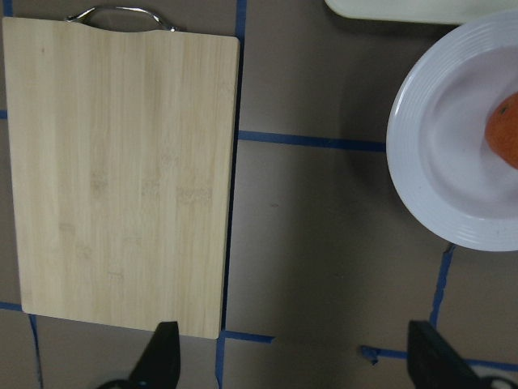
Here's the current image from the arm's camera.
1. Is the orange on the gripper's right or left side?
right
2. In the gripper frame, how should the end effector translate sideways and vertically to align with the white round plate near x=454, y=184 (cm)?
right 18.4, up 4.6
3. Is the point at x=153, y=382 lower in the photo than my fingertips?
yes
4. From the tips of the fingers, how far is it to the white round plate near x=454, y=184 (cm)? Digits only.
29.5
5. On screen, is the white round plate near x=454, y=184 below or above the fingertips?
above
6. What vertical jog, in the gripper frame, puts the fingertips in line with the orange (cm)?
up 10.4
